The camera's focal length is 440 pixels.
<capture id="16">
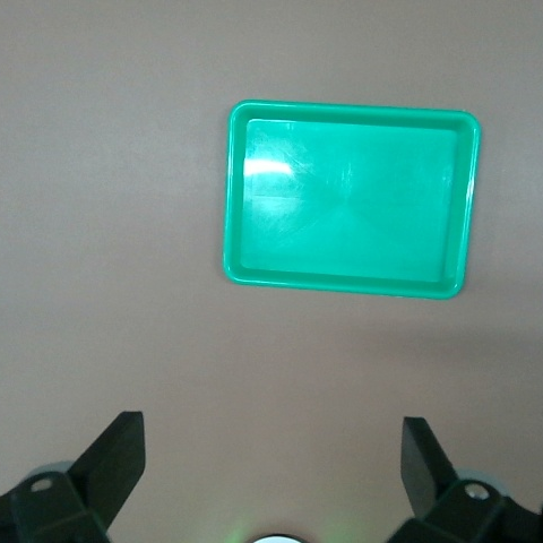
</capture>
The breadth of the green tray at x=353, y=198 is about 33.6 centimeters.
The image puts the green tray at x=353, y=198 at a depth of 62.0 centimeters.
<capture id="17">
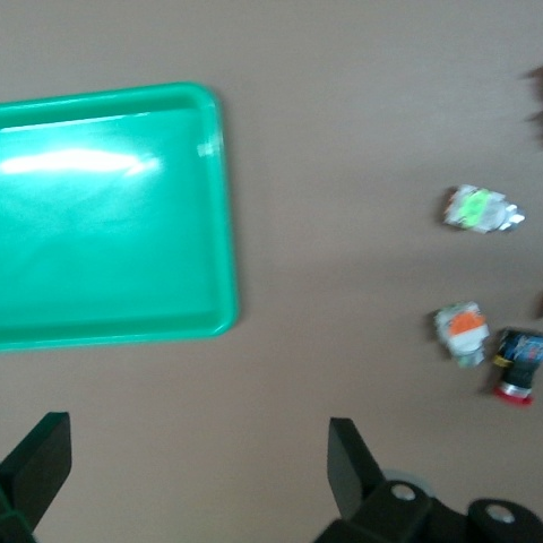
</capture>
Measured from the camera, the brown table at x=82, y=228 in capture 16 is 64.9 centimeters away.
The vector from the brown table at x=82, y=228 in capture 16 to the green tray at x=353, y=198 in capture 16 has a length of 40.3 centimeters.
